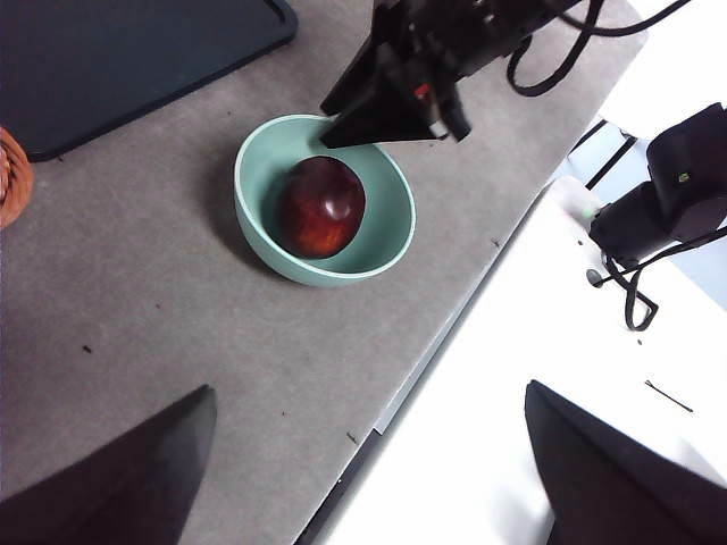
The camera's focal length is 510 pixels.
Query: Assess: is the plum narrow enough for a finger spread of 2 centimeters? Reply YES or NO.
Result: NO
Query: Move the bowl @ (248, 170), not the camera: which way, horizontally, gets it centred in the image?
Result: right
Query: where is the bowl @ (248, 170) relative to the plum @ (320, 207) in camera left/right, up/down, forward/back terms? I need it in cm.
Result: left 4.9 centimeters, up 2.6 centimeters, forward 1.9 centimeters
